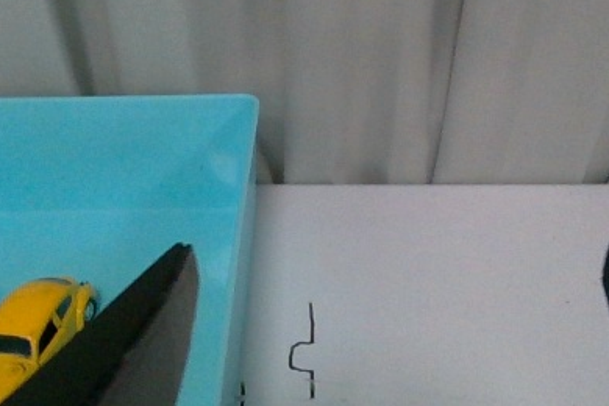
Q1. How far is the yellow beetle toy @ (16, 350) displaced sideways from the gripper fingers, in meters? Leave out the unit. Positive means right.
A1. -0.182

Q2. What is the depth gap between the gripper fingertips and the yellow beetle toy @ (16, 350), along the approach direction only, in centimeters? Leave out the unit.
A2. 15.1

